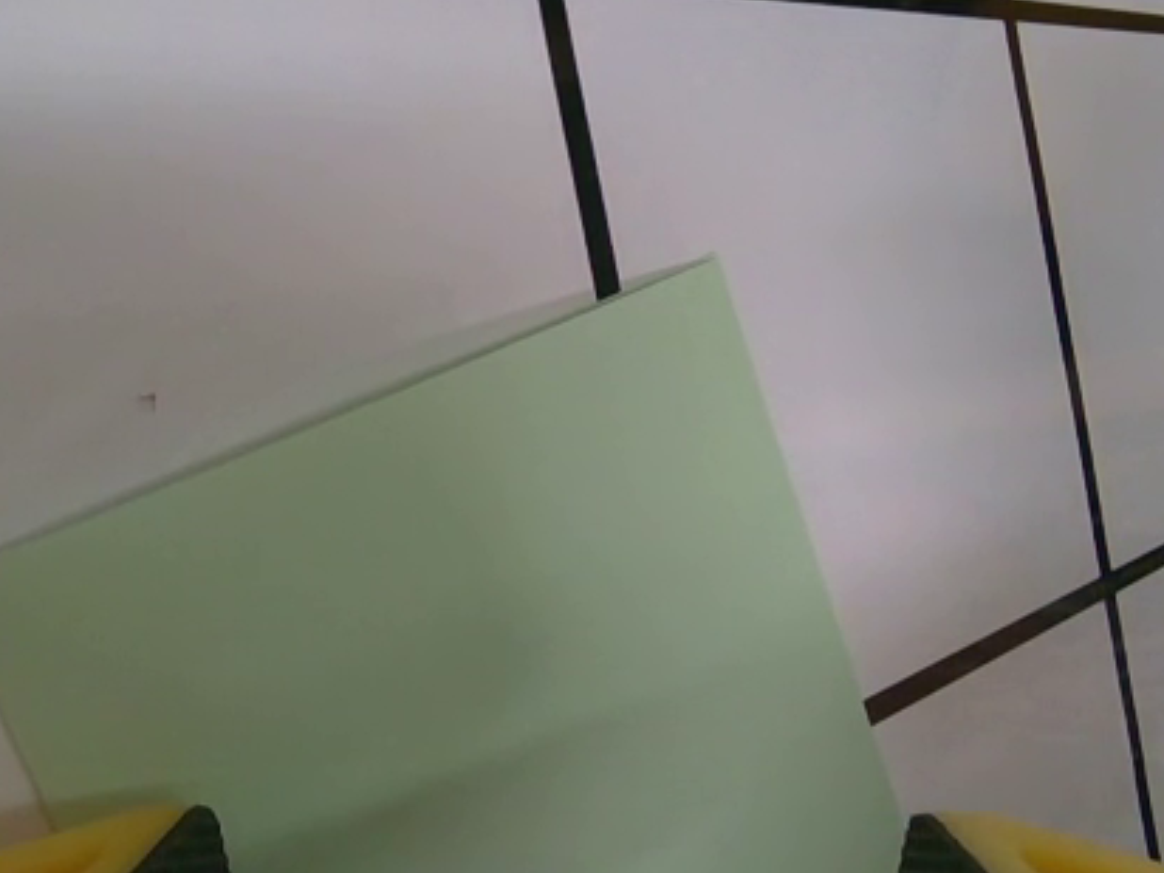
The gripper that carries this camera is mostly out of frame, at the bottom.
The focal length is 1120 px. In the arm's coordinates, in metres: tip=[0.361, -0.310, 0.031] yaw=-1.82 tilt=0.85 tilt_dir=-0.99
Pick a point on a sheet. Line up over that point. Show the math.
Sheet: at (495, 704)
Where the gripper would land: (423, 820)
Offset right in the image ≈ 0.009 m
Offset up in the image ≈ 0.010 m
Image right, in the arm's axes = (cos(yaw), sin(yaw)) = (cos(-1.82), sin(-1.82)) = (-0.247, -0.969)
Image up, in the arm's axes = (-sin(yaw), cos(yaw)) = (0.969, -0.247)
Move = offset right × image right + offset up × image up = 0.009 × (-0.247, -0.969) + 0.010 × (0.969, -0.247) = (0.007, -0.011) m
New position = tip + move = (0.361, -0.310) + (0.007, -0.011) = (0.368, -0.321) m
Distance to move = √(0.007² + (-0.011)²) = 0.013 m
Lined up before the move (within 0.02 m)? 0.013 < 0.02, so yes
